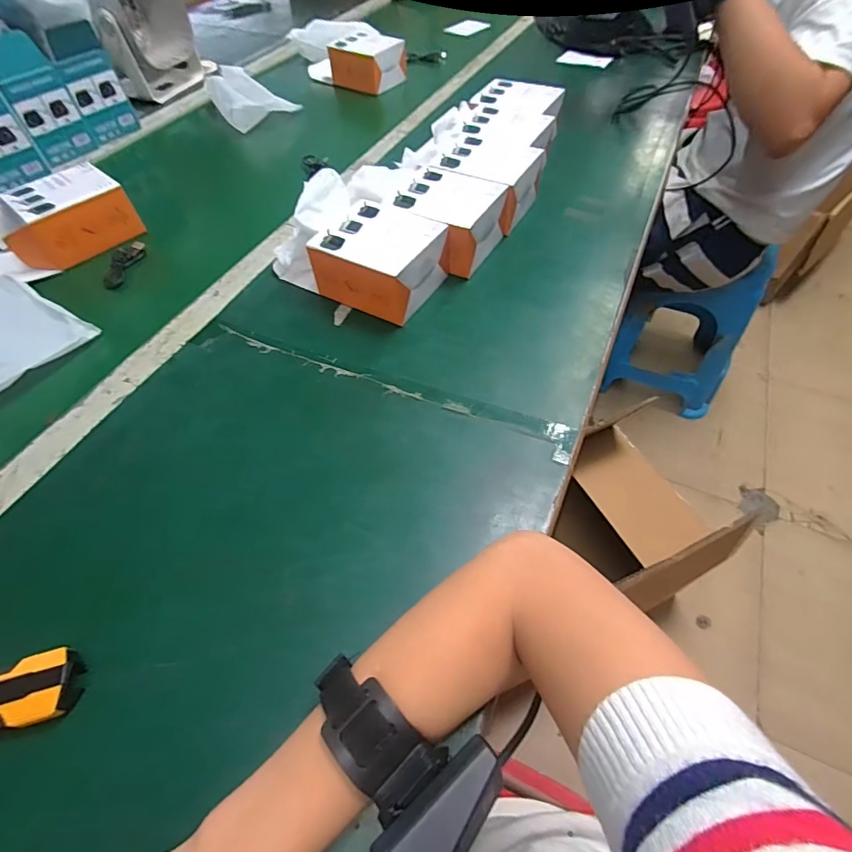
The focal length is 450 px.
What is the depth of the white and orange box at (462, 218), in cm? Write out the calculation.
Edge pixels: (392, 202), (505, 202)
True span ≈ 13.0 cm
Apparent span = 505 − 392 = 113 px
Depth = focal length × true span / apparent span = 450 × 13.0 / 113 = 51.8 cm
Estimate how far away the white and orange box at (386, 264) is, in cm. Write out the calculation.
Edge pixels: (314, 236), (442, 283)
True span ≈ 14.4 cm
Apparent span = √((442 − 314)² + (283 − 236)²) = 136 px
Depth = focal length × true span / apparent span = 450 × 14.4 / 136 = 47.6 cm
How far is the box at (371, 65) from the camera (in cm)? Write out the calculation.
Edge pixels: (329, 65), (406, 65)
True span ≈ 14.9 cm
Apparent span = 406 − 329 = 77 px
Depth = focal length × true span / apparent span = 450 × 14.9 / 77 = 87.1 cm
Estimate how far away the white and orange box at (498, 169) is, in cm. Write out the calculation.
Edge pixels: (458, 143), (528, 211)
True span ≈ 12.3 cm
Apparent span = √((528 − 458)² + (211 − 143)²) = 98 px
Depth = focal length × true span / apparent span = 450 × 12.3 / 98 = 56.5 cm
